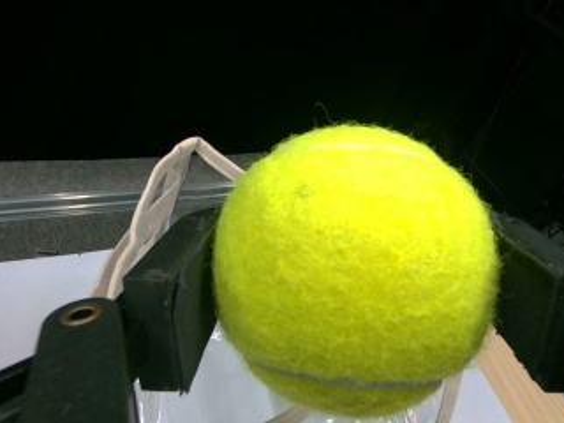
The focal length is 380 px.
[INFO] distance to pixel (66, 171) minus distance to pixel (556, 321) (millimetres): 1335
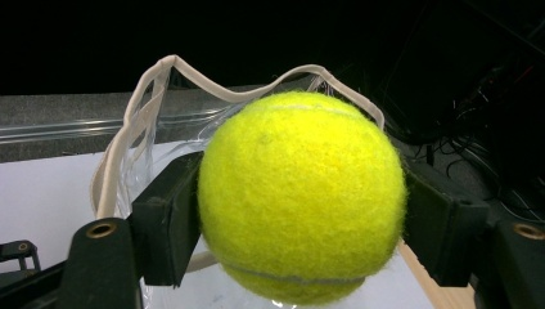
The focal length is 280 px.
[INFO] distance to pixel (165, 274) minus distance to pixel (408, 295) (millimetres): -287
